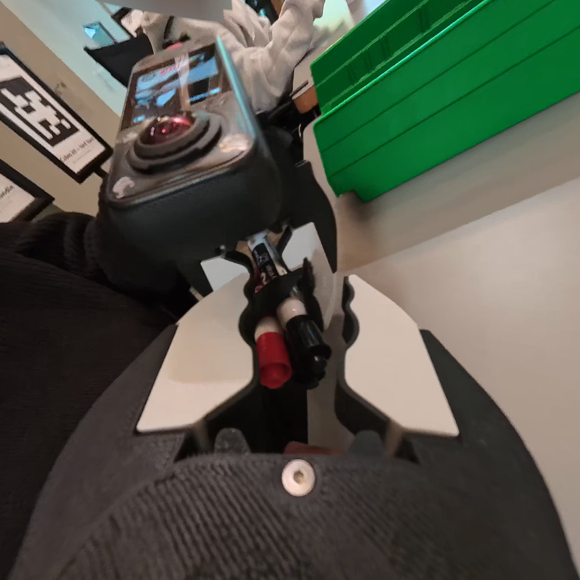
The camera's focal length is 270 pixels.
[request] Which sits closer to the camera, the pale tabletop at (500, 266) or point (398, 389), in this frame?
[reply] Point (398, 389)
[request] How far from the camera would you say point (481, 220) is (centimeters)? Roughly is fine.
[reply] 20 cm
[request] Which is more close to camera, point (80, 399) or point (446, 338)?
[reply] Point (446, 338)
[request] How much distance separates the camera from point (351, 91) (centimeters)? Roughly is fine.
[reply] 36 cm
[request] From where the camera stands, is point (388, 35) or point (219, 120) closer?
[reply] Point (219, 120)
